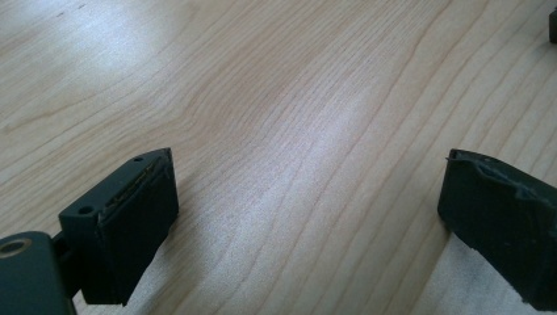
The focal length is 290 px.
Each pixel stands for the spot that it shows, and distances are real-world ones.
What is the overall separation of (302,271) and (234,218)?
2.8 centimetres

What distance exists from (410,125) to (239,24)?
90 millimetres

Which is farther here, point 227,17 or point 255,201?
point 227,17

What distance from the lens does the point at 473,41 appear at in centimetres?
13.0

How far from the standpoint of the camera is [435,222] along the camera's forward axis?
0.311ft

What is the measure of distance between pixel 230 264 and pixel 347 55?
0.322ft

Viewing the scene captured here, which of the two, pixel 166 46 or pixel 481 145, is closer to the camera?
pixel 481 145

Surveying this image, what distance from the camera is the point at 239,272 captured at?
8.9cm

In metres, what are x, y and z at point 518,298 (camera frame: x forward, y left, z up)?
(0.085, -0.072, -0.043)

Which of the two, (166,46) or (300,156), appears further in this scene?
(166,46)

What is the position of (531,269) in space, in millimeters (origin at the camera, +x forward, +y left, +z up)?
(61, -55, -24)

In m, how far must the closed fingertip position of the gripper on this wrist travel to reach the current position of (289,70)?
0.041

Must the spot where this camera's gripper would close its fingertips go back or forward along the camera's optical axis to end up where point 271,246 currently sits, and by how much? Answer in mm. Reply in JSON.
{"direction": "back", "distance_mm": 20}

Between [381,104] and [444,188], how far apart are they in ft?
0.145

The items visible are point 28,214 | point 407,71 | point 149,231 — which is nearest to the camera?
point 149,231

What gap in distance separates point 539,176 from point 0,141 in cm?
20.2

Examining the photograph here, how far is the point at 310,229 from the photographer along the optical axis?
0.309 ft

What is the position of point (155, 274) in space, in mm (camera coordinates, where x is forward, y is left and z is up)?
(89, 38, -37)

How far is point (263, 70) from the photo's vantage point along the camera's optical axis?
0.403ft

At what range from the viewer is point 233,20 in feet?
0.446

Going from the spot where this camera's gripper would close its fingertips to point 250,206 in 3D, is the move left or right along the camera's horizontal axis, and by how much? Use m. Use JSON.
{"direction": "left", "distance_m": 0.019}

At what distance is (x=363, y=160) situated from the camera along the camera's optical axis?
10.4cm

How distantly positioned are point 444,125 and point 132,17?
149 mm

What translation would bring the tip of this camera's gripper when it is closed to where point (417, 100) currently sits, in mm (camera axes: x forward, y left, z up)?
(4, -47, 25)

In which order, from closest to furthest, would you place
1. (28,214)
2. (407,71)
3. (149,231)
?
1. (149,231)
2. (28,214)
3. (407,71)

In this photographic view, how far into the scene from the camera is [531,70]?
123 millimetres

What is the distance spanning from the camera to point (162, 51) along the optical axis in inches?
5.04
